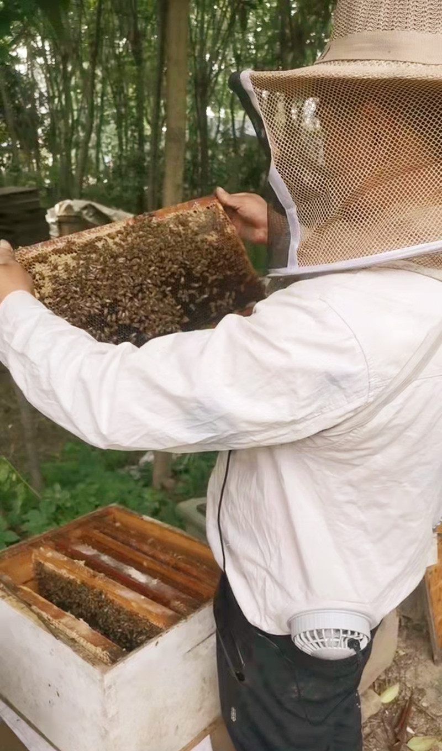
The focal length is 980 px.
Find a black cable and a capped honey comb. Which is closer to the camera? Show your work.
Black cable: pixel (219, 509), depth ≈ 160.9 cm
Capped honey comb: pixel (146, 273), depth ≈ 179.7 cm
Compare the depths: 160.9 < 179.7
Answer: black cable
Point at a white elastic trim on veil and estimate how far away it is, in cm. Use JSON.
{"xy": [277, 182], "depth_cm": 143.9}
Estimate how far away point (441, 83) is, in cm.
131.4
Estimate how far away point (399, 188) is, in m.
1.375
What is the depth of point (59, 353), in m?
1.415
